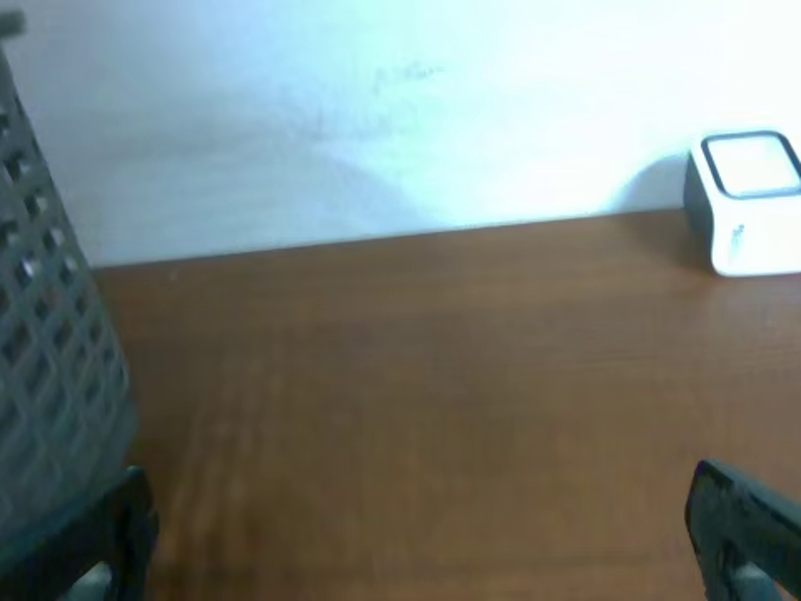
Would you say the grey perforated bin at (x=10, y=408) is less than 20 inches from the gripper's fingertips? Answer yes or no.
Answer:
Yes.
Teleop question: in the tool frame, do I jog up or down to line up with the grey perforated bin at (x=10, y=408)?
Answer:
Down.
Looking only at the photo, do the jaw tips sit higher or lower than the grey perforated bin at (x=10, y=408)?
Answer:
Lower.
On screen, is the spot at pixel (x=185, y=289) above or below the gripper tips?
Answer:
Above.
